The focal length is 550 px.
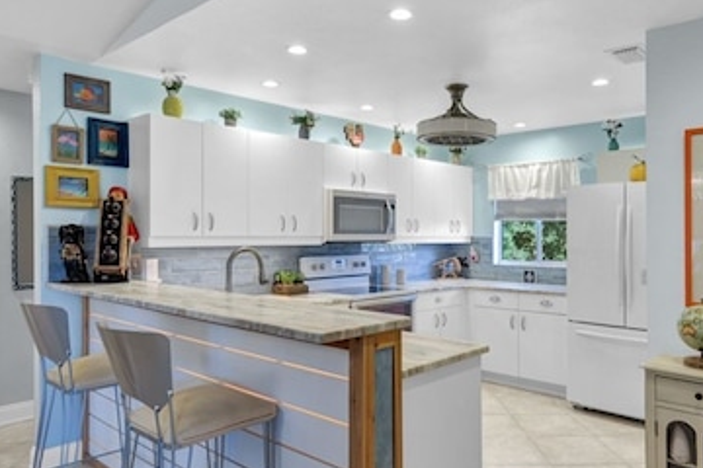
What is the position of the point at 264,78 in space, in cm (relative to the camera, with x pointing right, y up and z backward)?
(-58, 106, -383)

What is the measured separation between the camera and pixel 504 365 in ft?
16.1

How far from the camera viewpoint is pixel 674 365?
236 centimetres

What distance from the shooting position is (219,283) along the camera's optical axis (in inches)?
169

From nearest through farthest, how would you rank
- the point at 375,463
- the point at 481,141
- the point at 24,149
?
the point at 375,463
the point at 481,141
the point at 24,149

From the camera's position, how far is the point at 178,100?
3765 mm

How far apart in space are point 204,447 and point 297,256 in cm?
251

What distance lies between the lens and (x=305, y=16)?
8.84ft

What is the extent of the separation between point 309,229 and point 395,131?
5.33 feet

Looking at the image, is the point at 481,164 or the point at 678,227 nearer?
the point at 678,227

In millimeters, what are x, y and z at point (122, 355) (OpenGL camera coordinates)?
(-778, -419, -1936)

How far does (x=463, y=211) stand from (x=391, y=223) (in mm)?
1213

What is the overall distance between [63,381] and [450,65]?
106 inches

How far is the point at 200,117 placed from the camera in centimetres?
414

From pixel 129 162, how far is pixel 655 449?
342 centimetres

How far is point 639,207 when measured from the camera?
375 cm

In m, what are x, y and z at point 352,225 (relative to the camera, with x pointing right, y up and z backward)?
(0.02, 0.07, -4.75)

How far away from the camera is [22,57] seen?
349 centimetres

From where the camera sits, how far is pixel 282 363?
2070 millimetres

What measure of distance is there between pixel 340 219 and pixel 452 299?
1391 millimetres

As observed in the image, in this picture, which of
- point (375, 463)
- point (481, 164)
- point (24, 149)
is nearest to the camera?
point (375, 463)

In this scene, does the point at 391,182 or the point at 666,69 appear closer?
the point at 666,69

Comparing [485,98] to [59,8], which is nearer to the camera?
[59,8]
